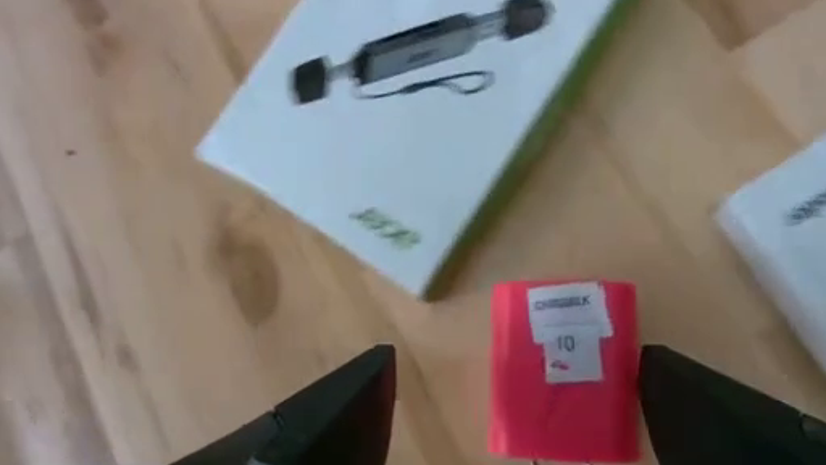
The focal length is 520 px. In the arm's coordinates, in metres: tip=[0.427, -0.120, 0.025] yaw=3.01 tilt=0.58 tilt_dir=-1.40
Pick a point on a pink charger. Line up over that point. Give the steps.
Pink charger: pixel (567, 372)
Where the gripper would land: (529, 373)
Error right in the picture ~ 0.008 m
Error up in the picture ~ 0.000 m
Picture right, in the arm's axes = (cos(yaw), sin(yaw)) = (cos(3.01), sin(3.01)) = (-0.991, 0.131)
Picture up, in the arm's axes = (-sin(yaw), cos(yaw)) = (-0.131, -0.991)
Move = error right * picture right + error up * picture up = 0.008 * (-0.991, 0.131) + 0.000 * (-0.131, -0.991) = (-0.008, 0.001) m
Goal = tip + move = (0.427, -0.120) + (-0.008, 0.001) = (0.419, -0.119) m
Length of the move = sqrt((-0.008)**2 + 0.001**2) = 0.008 m
Lined up already (within 0.02 m)? 0.008 < 0.02, so yes
